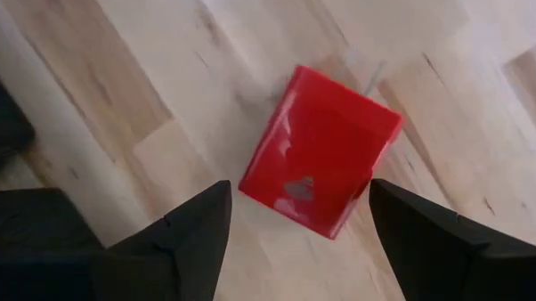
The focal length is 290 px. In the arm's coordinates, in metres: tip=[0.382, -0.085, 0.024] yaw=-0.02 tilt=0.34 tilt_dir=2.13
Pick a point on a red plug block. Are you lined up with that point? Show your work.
Red plug block: at (331, 132)
Going straight down, the gripper lands at: (307, 189)
Gap right in the image ≈ 0.009 m
Gap up in the image ≈ 0.022 m
Image right, in the arm's axes = (cos(yaw), sin(yaw)) = (cos(-0.02), sin(-0.02)) = (1.000, -0.020)
Image up, in the arm's axes = (-sin(yaw), cos(yaw)) = (0.020, 1.000)
Move = gap right × image right + gap up × image up = 0.009 × (1.000, -0.020) + 0.022 × (0.020, 1.000) = (0.009, 0.022) m
Goal = tip + move = (0.382, -0.085) + (0.009, 0.022) = (0.391, -0.063) m
Distance to move = √(0.009² + 0.022²) = 0.024 m
Lined up (within 0.02 m)? 0.024 ≥ 0.02, so no
